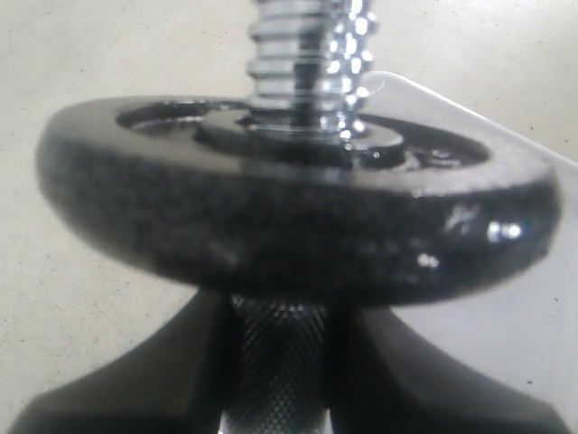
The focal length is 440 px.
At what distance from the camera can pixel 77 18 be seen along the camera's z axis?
315 mm

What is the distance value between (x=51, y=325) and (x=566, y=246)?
27.9 centimetres

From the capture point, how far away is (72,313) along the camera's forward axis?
22.9 cm

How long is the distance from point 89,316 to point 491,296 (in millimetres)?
209

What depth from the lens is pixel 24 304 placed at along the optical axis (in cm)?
23.0

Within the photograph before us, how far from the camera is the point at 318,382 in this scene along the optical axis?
0.098 metres

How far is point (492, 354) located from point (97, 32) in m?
0.315

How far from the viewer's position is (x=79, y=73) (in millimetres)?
295

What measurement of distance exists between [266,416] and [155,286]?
0.153 m

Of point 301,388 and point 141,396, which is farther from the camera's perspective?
point 301,388

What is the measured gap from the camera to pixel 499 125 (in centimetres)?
28.9

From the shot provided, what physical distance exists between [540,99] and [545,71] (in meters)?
0.025

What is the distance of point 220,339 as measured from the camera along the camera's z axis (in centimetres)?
8.8

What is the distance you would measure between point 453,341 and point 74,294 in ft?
0.643

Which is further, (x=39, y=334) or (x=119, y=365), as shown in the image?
(x=39, y=334)

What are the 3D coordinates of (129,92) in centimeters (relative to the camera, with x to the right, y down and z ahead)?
(-10.2, -6.7, 28.9)

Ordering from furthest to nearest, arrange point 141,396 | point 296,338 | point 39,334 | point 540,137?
point 540,137 → point 39,334 → point 296,338 → point 141,396

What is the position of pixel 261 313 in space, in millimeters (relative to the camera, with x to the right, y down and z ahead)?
(-5, 24, 93)

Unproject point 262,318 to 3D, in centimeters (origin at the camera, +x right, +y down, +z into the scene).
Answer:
(-0.5, 2.5, 9.3)

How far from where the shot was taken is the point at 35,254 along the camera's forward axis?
0.241 meters

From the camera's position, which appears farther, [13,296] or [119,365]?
[13,296]

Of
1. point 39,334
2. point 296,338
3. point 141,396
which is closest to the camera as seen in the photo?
point 141,396

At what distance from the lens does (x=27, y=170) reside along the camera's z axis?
0.263 m
